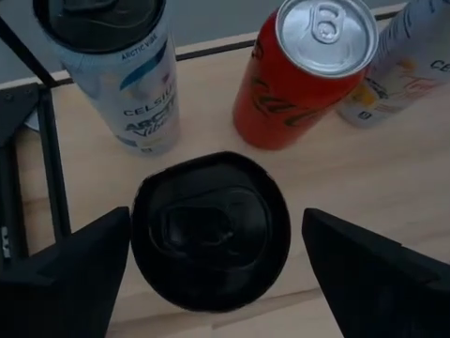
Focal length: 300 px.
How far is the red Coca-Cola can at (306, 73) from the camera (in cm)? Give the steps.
Actual size ≈ 5.8 cm
Opposite edges: (262, 26), (334, 103)
Apparent size = √((334 - 262)² + (103 - 26)²) = 105 px
Distance = focal length × actual size / apparent size = 300 × 5.8 / 105 = 16.6 cm
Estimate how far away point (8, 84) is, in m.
0.324
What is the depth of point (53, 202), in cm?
27.7
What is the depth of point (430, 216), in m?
0.260
